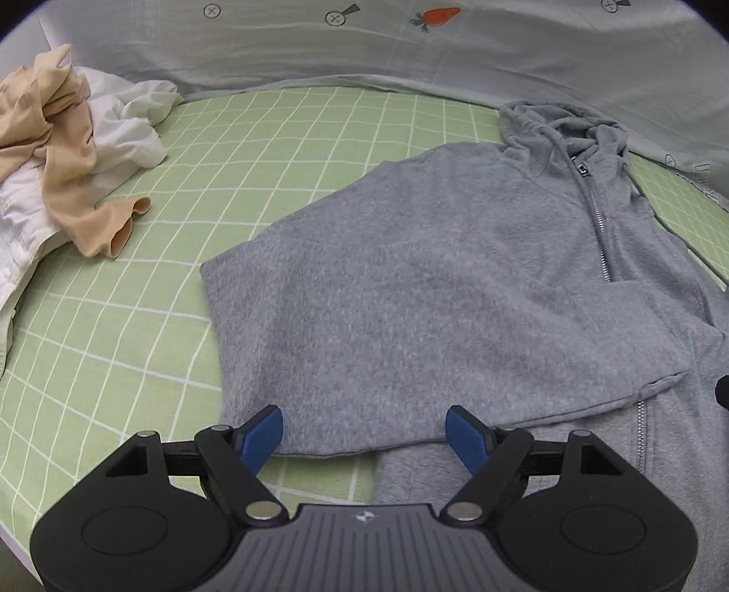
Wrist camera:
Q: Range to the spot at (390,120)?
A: 0.349 m
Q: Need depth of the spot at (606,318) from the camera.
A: 0.202 m
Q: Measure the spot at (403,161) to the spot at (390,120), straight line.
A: 0.101 m
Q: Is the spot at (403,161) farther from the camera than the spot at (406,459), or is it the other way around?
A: the spot at (403,161)
